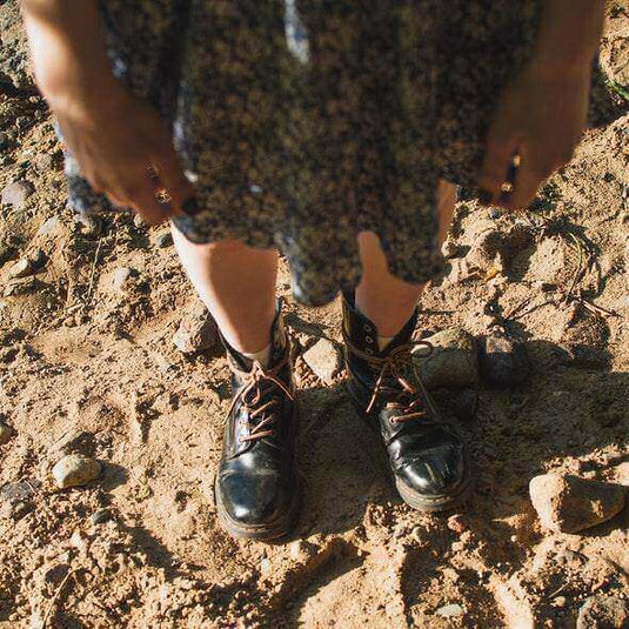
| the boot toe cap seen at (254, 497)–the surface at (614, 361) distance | 2 ft. |
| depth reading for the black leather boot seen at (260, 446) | 5 ft. |
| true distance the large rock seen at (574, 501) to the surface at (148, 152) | 2 ft. |
